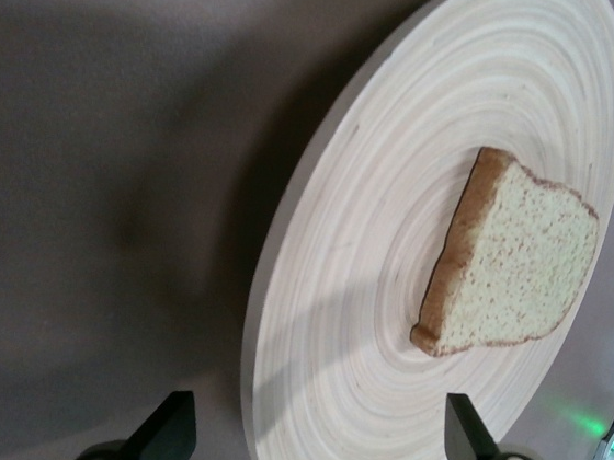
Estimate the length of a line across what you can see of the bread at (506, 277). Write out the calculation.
True size ~ 10.5 cm
Edge pixels: (480, 345), (546, 180)
Apparent size = sqrt((546 - 480)**2 + (345 - 180)**2) = 178 px
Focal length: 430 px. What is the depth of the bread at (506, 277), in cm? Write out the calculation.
Distance from the camera = focal length * true size / apparent size = 430 * 10.5 / 178 = 25.4 cm
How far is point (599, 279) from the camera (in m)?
0.52
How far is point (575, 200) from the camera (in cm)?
26.8
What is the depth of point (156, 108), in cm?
12.9
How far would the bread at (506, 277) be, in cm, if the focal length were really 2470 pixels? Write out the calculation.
Distance from the camera = focal length * true size / apparent size = 2470 * 10.5 / 178 = 145.7 cm
